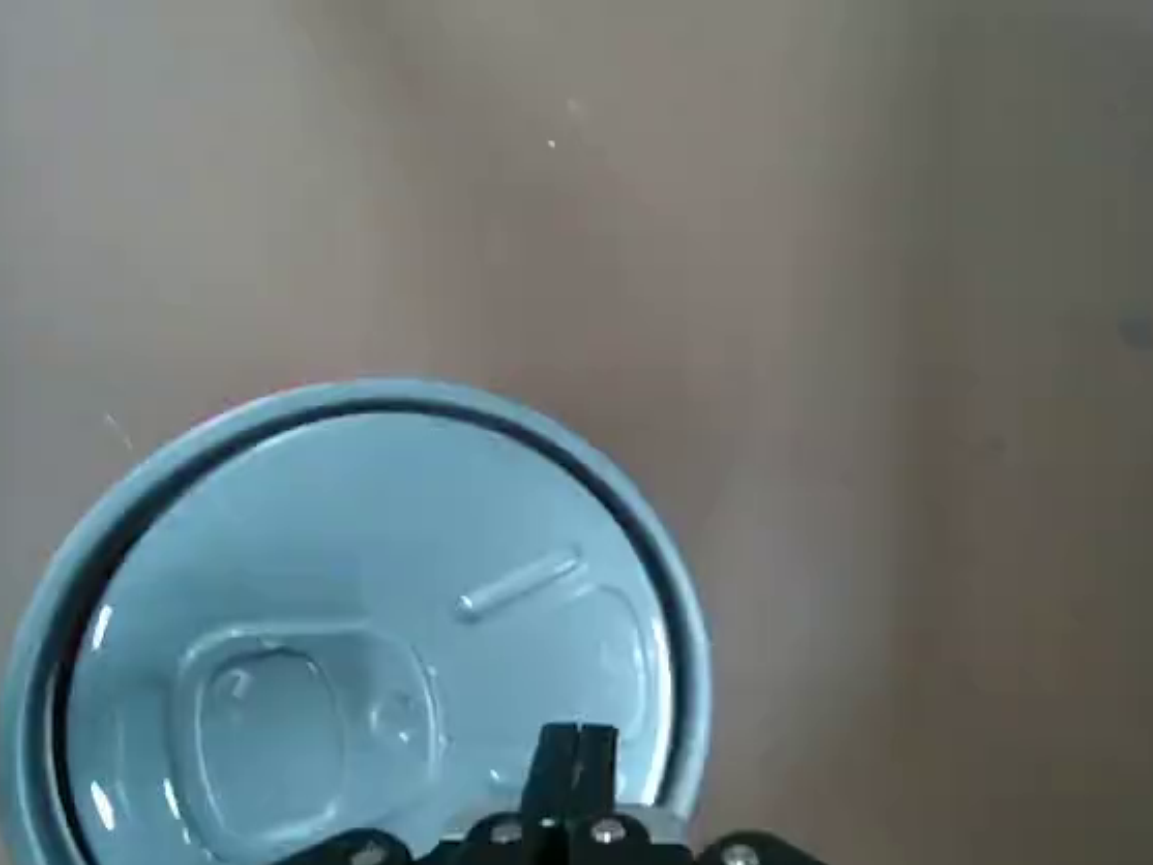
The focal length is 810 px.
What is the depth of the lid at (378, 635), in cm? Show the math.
Real size ≈ 12.4 cm
Edges: (67, 708), (646, 573)
Size in the image = √((646 − 67)² + (708 − 573)²) = 595 px
Depth = focal length × real size ÷ size in the image = 810 × 12.4 ÷ 595 = 16.9 cm
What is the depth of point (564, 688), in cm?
18.2
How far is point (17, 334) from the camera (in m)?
0.35
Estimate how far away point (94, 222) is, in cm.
35.7
